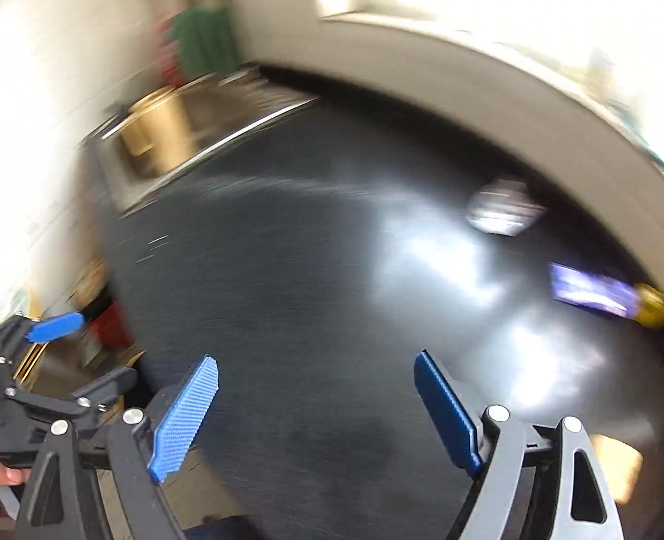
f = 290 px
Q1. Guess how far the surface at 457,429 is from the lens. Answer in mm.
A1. Approx. 74 mm

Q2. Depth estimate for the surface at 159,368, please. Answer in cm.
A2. Approx. 24.1 cm

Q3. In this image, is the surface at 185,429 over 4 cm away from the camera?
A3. Yes

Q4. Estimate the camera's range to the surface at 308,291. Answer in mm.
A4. Approx. 281 mm

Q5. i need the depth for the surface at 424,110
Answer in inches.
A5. Approx. 16.0 in

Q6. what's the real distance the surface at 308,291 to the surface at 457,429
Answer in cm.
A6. Approx. 21.8 cm

